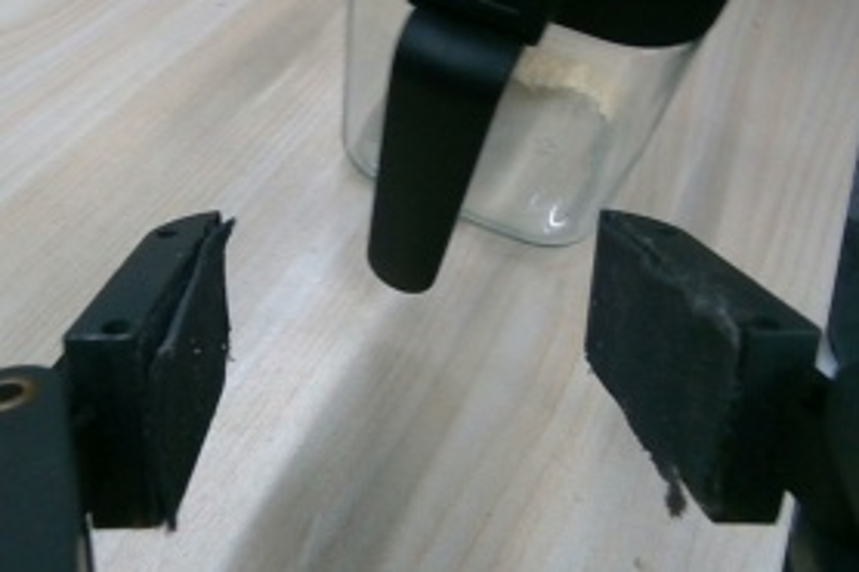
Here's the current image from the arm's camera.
Question: how far away is the black handle at (455, 57) from the camera in this shot
Tell me briefly.
Answer: Estimated at 105 mm.

Question: What's the minimum gripper opening that fits around the black handle at (455, 57)? Tell me briefly.
Answer: Approximately 16 mm.

